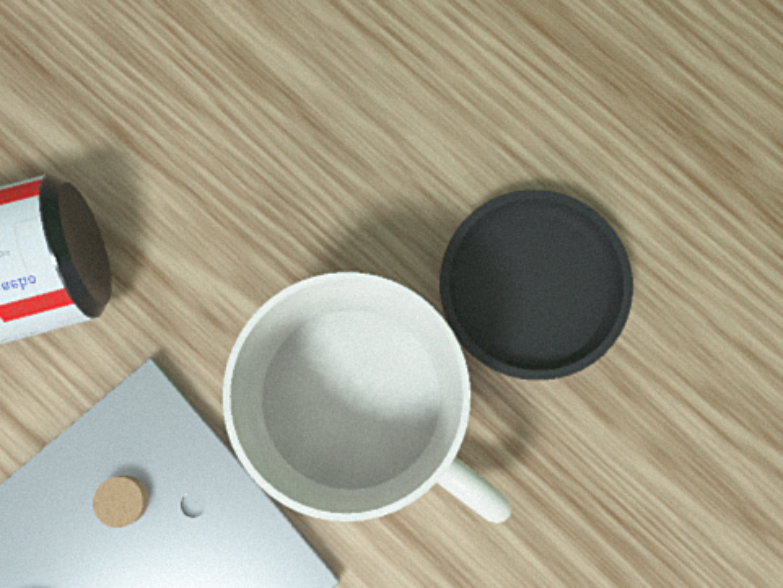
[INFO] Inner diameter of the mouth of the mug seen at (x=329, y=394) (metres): 0.07
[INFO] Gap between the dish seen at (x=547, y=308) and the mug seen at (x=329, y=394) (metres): 0.01
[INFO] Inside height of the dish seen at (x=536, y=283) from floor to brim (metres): 0.01
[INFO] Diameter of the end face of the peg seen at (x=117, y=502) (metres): 0.02
